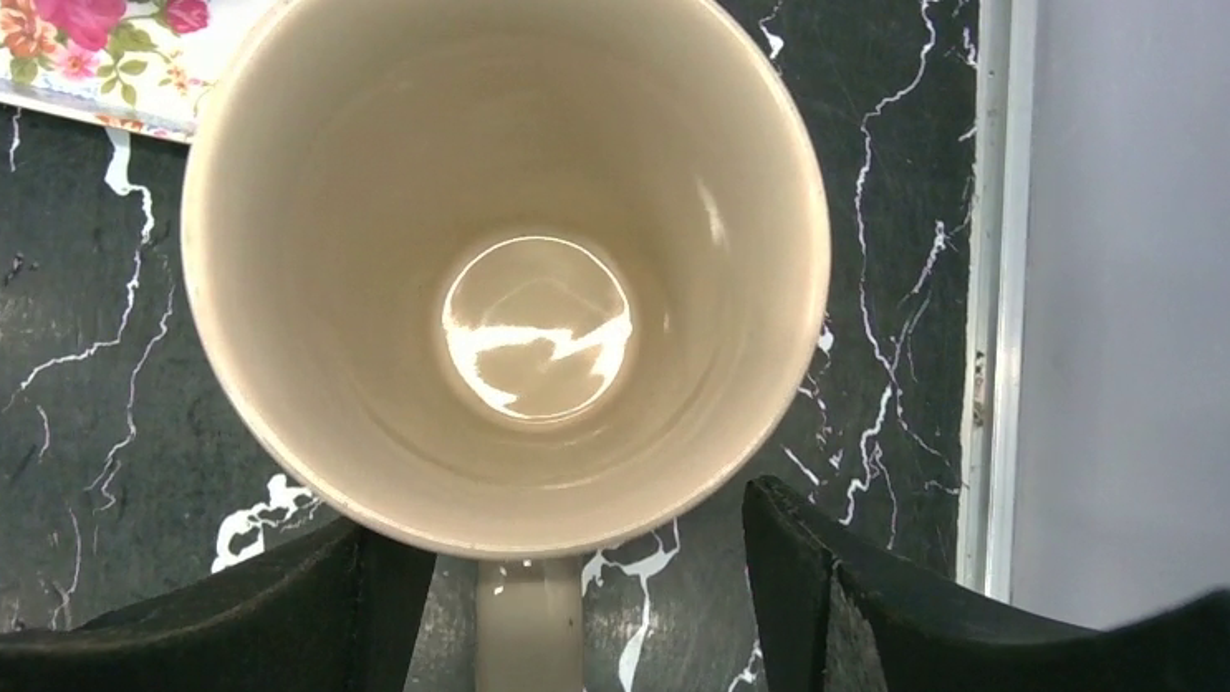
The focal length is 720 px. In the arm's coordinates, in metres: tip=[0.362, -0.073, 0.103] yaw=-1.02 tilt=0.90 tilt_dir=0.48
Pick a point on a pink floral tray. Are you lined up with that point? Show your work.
Pink floral tray: pixel (105, 62)
Going straight down, the gripper lands at: (587, 489)
Gap right in the image: about -0.147 m
Gap up in the image: about 0.129 m
Image right, in the arm's axes = (cos(yaw), sin(yaw)) = (cos(-1.02), sin(-1.02)) = (0.523, -0.852)
Image up, in the arm's axes = (-sin(yaw), cos(yaw)) = (0.852, 0.523)
Move = gap right * image right + gap up * image up = -0.147 * (0.523, -0.852) + 0.129 * (0.852, 0.523) = (0.033, 0.193) m
Target = tip + move = (0.362, -0.073) + (0.033, 0.193) = (0.395, 0.120) m
Distance to move = sqrt(0.033^2 + 0.193^2) = 0.196 m
Lined up (within 0.02 m)? 0.196 >= 0.02, so no
